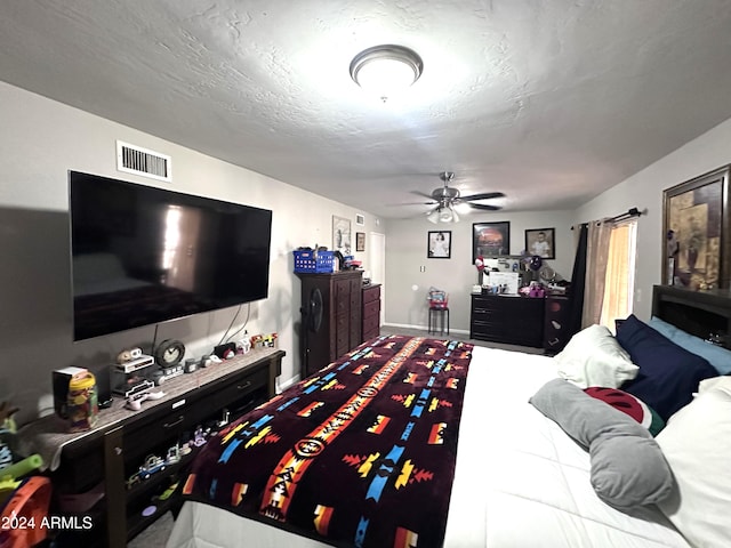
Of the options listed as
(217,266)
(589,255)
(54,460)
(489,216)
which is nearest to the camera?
(54,460)

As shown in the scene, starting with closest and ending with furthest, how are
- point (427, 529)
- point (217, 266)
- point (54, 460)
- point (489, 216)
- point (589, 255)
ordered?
point (427, 529), point (54, 460), point (217, 266), point (589, 255), point (489, 216)

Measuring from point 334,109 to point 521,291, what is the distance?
4671 millimetres

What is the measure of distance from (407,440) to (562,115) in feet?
6.52

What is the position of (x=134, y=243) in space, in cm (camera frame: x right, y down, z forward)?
(-134, -18, 175)

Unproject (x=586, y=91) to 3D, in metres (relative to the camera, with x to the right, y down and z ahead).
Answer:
(1.10, -0.91, 1.51)

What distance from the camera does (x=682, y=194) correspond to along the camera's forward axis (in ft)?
7.25

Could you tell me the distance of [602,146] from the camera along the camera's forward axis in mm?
2266

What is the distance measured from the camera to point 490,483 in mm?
1134

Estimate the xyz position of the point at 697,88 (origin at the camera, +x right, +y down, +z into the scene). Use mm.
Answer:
(1631, -913, 1484)

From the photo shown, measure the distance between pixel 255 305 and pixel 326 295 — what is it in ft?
2.80

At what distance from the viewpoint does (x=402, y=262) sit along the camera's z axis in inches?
257

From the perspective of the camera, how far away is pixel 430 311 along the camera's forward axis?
6211mm

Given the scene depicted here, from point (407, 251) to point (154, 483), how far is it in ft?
17.9

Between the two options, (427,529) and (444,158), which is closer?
(427,529)

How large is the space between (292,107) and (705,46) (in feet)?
5.96

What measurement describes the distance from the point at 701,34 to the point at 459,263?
5007 millimetres

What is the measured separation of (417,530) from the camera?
3.26 ft

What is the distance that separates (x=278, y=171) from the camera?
303cm

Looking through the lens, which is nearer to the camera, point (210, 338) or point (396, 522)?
point (396, 522)

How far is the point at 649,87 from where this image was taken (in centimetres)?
147

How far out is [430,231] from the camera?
6.26 m

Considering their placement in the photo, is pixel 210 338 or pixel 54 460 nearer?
pixel 54 460
